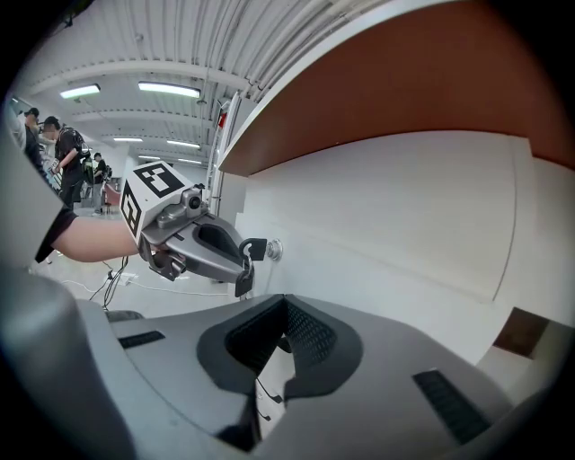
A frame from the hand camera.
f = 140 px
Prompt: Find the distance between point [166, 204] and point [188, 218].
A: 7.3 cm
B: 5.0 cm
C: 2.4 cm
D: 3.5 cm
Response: D

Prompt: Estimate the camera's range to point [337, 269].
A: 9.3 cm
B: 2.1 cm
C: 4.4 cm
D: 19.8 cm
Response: A

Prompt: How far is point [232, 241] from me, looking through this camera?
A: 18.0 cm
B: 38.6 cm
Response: A

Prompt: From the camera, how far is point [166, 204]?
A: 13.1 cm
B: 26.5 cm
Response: A

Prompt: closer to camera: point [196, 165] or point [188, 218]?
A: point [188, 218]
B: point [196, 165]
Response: A

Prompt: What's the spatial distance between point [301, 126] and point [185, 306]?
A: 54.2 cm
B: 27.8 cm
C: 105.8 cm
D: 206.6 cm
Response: C

